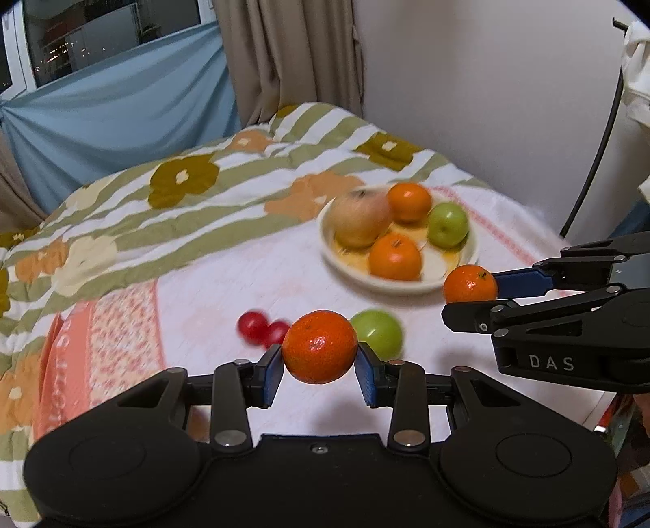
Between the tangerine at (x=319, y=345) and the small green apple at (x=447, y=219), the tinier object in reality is the tangerine.
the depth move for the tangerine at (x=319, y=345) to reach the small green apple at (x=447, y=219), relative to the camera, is farther
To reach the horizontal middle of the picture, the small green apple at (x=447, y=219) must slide left.
